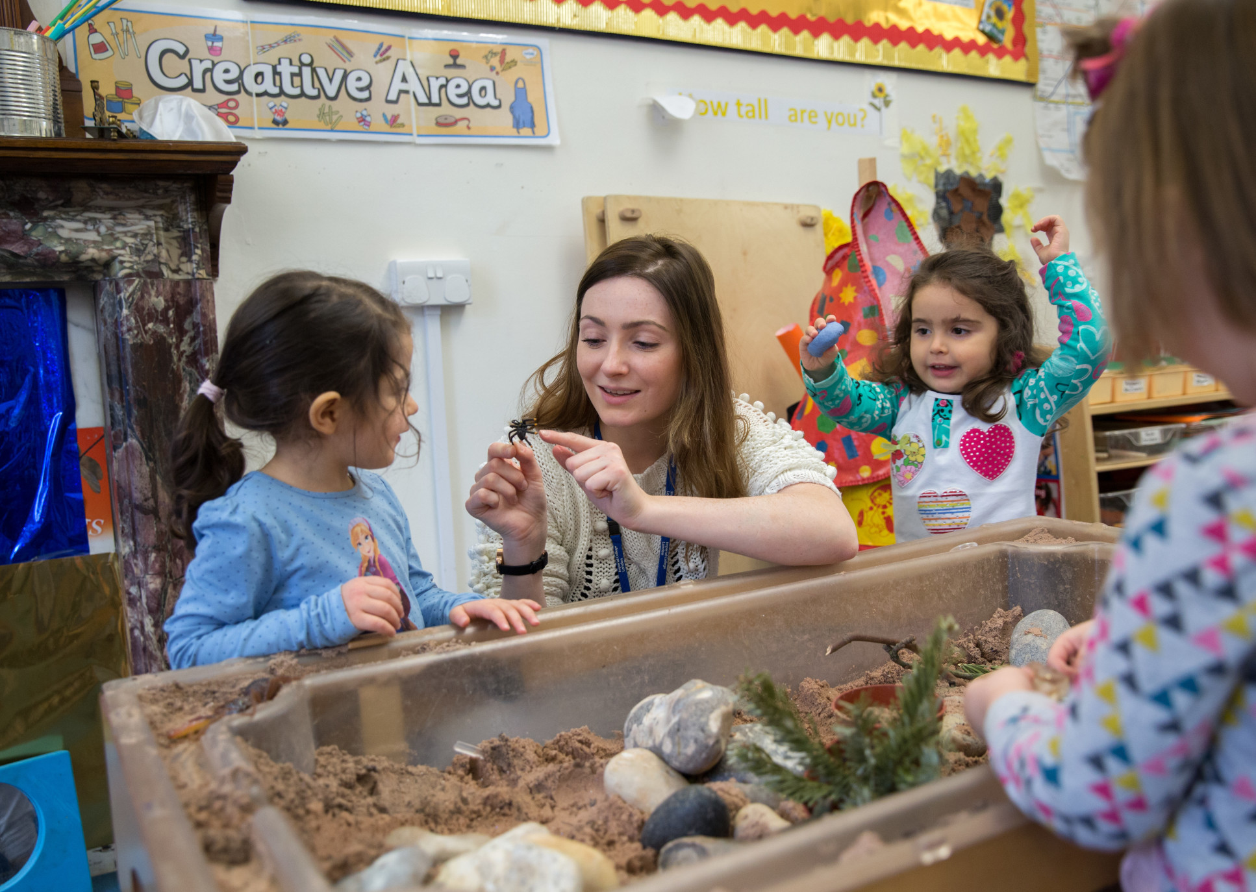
For the log: distance between the speckled stone at pixel (684, 725) and the spot at (509, 469) (meters)?
0.38 m
Judging by depth only, is the speckled stone at pixel (684, 725) nearer to the viewer than the teal floral sleeve at pixel (1070, 352)?
Yes
Which sits further from the lens, the blue lanyard at pixel (619, 535) or the spot at (351, 80)?
The spot at (351, 80)
In three-dimensional space, how far apart are the teal floral sleeve at pixel (1070, 352) and the blue lanyard at pixel (619, 535) (meters)?
0.67 m
So is the spot at (485, 321) further from the camera than 1 m, would you say?
Yes
Please tell me the depth of the spot at (509, 469) as seen from the camera. I need it in meters.
1.25 m
Find the depth of the spot at (69, 514). I need it in meters.
1.69 m
